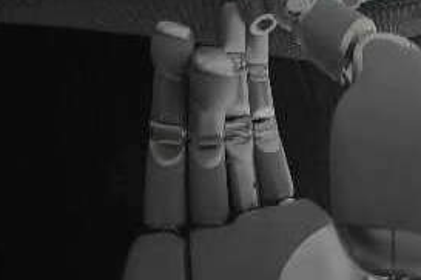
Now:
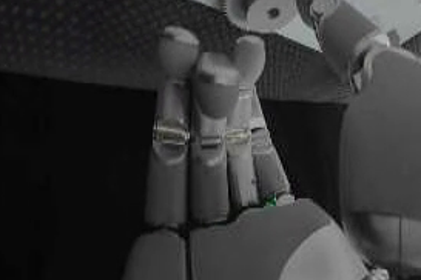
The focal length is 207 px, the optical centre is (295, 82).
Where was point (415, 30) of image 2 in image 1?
out of view
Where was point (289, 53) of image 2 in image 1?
out of view
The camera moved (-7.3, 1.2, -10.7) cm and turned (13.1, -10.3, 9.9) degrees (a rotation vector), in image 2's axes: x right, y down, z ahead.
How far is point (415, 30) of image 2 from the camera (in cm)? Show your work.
In image 1: out of view, so can't triangulate
Depth ≈ 30.5 cm
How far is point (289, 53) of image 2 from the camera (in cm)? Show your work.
In image 1: out of view, so can't triangulate
Depth ≈ 24.2 cm
